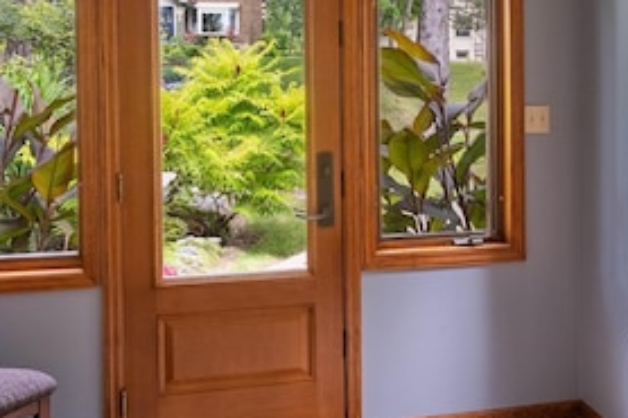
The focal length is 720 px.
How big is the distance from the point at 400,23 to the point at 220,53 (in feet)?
2.40

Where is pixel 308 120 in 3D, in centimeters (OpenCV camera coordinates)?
(-2, -35, 282)

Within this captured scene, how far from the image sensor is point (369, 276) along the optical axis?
293 centimetres

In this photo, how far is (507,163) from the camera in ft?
9.59

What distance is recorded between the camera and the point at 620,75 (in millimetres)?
2538

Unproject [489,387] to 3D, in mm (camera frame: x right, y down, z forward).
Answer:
(736, 734, 3036)

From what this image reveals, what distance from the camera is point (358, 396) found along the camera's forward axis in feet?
9.75

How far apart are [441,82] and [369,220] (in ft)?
2.10

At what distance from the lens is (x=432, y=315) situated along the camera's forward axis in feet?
9.76

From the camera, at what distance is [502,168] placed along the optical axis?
2.96 metres

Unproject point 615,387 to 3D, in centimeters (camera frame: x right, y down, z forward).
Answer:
(117, 69, 276)

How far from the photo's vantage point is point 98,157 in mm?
2744

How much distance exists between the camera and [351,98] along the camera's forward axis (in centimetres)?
280

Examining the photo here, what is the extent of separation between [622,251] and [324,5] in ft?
4.85

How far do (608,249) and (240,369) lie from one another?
59.3 inches

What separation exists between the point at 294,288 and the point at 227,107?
29.7 inches

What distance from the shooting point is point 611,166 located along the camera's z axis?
2.68 m

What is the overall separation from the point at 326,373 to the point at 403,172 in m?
0.85
